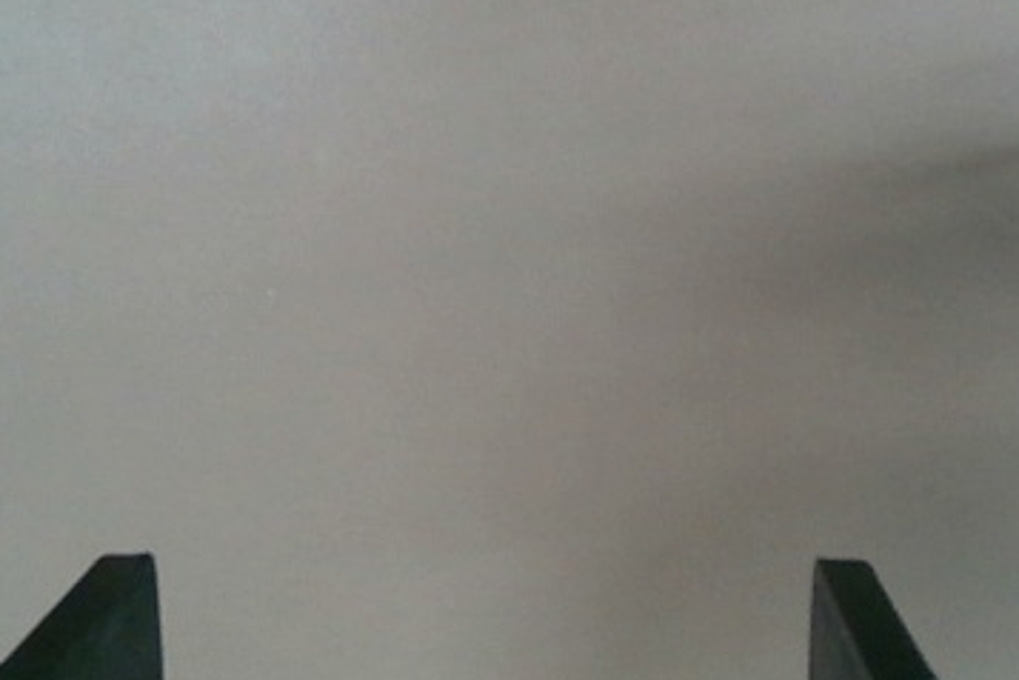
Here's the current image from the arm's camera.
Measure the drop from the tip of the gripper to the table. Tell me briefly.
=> The tool tip's height over the table is 45.0 centimeters.
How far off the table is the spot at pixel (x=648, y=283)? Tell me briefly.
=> Relative to the table, the height of the spot at pixel (x=648, y=283) is 0.0 centimeters.
